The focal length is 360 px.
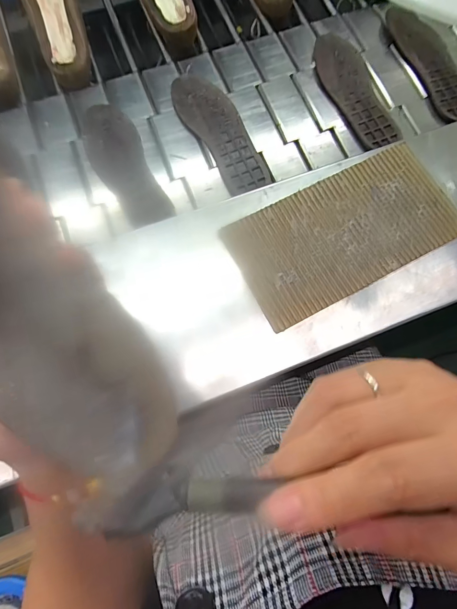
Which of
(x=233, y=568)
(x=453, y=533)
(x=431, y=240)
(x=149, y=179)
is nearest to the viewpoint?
(x=453, y=533)

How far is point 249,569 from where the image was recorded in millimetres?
189

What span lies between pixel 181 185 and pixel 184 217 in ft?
0.254

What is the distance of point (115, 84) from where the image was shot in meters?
0.614

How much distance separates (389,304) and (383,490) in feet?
1.250

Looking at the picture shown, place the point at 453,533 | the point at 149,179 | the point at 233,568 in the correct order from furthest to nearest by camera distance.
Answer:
the point at 149,179
the point at 233,568
the point at 453,533

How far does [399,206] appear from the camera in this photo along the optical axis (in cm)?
49.4

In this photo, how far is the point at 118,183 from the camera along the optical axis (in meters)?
0.555

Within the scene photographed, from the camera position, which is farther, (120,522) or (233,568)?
(233,568)

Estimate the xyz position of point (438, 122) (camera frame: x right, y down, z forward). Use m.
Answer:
(0.340, -0.295, 0.581)

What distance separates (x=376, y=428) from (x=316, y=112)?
594mm

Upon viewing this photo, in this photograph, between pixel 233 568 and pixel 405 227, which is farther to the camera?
pixel 405 227

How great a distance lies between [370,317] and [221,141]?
0.352m

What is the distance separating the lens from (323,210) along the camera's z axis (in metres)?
0.492

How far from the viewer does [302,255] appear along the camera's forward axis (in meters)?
0.476

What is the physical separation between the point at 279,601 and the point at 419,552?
0.249ft

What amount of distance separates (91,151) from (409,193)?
0.479 metres

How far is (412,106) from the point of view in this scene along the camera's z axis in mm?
602

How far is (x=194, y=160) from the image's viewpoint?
1.863 ft

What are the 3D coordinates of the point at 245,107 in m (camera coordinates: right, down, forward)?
(0.029, -0.327, 0.594)

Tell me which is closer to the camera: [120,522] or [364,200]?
[120,522]

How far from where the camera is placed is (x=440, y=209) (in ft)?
1.604

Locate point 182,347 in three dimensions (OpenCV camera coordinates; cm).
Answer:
(-5.7, 5.4, 44.5)
